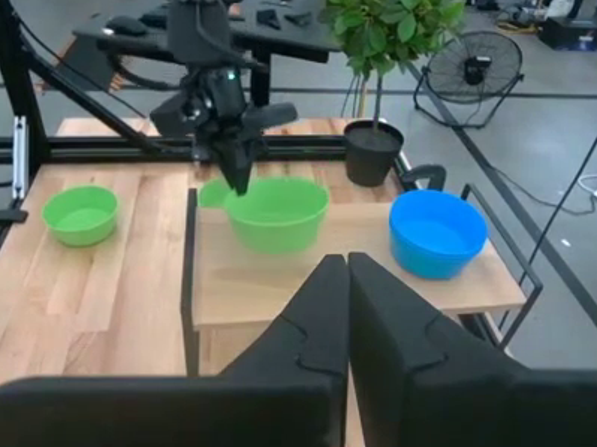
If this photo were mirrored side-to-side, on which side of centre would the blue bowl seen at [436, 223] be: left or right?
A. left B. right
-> A
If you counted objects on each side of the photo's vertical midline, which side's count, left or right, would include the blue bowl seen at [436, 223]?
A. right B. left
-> A
